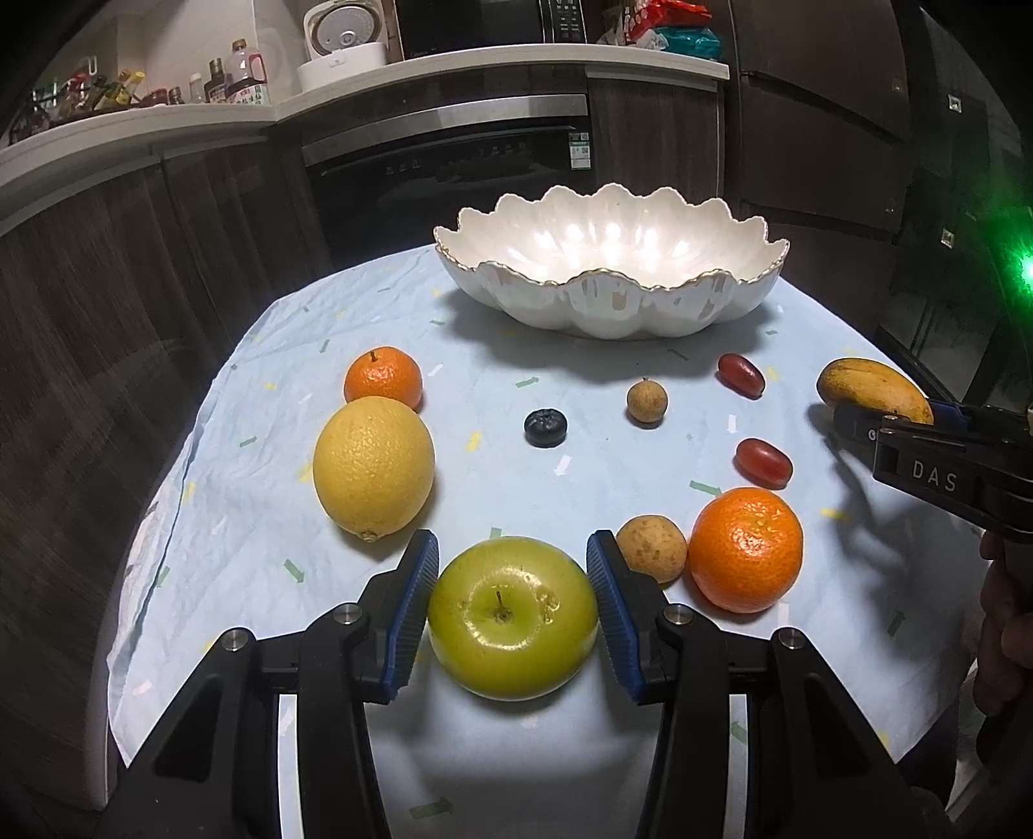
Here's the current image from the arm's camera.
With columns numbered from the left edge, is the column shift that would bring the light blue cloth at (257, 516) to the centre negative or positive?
Positive.
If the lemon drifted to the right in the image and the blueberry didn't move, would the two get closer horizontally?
Yes.
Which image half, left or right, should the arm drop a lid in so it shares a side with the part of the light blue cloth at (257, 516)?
Left.
